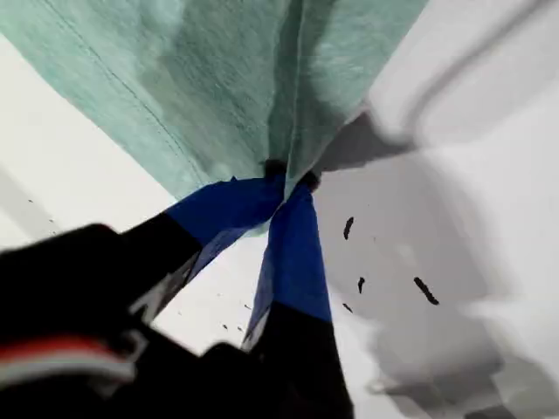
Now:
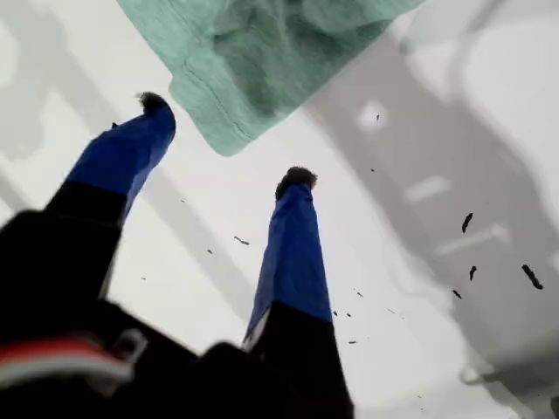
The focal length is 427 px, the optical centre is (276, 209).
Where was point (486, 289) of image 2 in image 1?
[378, 302]
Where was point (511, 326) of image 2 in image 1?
[410, 342]
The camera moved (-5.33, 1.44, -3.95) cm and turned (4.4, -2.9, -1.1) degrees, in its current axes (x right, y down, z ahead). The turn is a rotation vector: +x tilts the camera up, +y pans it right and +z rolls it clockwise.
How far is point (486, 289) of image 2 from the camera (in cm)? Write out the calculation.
In image 1: (378, 302)
Lens distortion: small
Without the rotation = (378, 302) rotated by (-4.4, 2.9, 1.1) degrees = (401, 341)
Parallax in x = 401 - 486 = -85 px
Pixels from centre = 401 - 276 = 125 px
Depth = (focal length × move right - pixels from centre × move ahead) / parallax = (427 × (-5.33) - 125 × (-3.95)) / (-85) = (-2275.91 - (-493.75)) / (-85) = -1782.16 / (-85) = 21.0 cm
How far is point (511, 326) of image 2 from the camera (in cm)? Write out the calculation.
In image 1: (410, 342)
Lens distortion: small
Without the rotation = (410, 342) rotated by (-4.4, 2.9, 1.1) degrees = (435, 385)
Parallax in x = 435 - 511 = -76 px
Pixels from centre = 435 - 276 = 159 px
Depth = (focal length × move right - pixels from centre × move ahead) / parallax = (427 × (-5.33) - 159 × (-3.95)) / (-76) = (-2275.91 - (-628.05)) / (-76) = -1647.86 / (-76) = 21.7 cm
